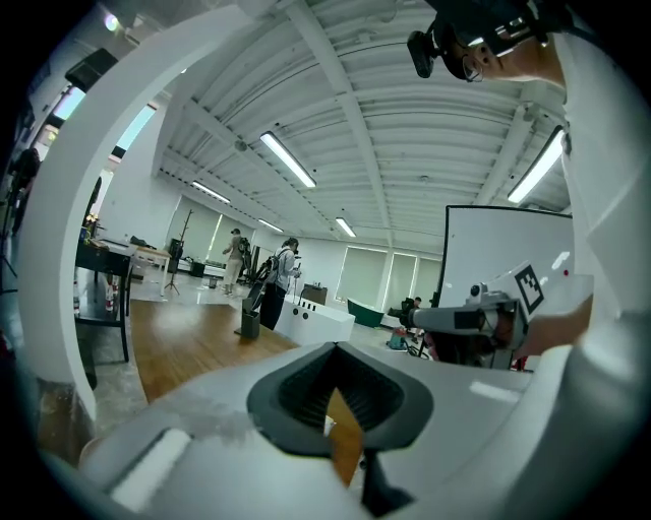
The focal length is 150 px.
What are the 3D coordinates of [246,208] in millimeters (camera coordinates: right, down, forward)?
(-2741, -1791, 4610)

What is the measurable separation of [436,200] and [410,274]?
98.45 inches

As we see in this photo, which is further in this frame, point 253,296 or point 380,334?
point 380,334

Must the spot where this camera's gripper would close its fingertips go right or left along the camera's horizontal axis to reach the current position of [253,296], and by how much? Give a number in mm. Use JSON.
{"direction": "left", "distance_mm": 984}

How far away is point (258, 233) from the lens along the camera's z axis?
4848mm

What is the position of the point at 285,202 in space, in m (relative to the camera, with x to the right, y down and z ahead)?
(-1.200, -1.642, 3.970)

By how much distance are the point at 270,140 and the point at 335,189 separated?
5.304ft

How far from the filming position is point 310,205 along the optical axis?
12.214 feet

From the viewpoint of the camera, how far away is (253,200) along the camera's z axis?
161.81 inches

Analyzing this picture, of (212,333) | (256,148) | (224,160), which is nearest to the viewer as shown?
(212,333)

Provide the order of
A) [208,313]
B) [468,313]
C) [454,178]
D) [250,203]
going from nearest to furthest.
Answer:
[468,313] < [208,313] < [454,178] < [250,203]

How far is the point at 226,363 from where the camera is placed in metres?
0.370

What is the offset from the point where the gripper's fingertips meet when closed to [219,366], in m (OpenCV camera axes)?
(-0.330, 0.251, 0.233)

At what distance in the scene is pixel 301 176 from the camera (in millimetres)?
2208

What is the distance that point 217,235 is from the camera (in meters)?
4.399

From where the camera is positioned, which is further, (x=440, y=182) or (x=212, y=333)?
(x=440, y=182)

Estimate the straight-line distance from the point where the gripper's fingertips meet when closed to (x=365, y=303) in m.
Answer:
4.690

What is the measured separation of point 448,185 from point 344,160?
1667mm

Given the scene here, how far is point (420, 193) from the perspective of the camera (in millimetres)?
2312

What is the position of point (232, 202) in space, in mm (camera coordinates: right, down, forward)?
(-3130, -1943, 4326)

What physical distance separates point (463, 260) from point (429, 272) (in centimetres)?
409.2

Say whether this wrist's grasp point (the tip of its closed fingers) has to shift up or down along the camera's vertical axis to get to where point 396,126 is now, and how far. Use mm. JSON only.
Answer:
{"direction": "up", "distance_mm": 1612}

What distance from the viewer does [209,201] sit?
13.382ft

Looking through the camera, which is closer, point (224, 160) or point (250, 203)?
point (224, 160)

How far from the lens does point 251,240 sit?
15.950 ft

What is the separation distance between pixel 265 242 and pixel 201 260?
7.507 feet

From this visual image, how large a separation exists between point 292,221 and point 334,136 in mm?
3572
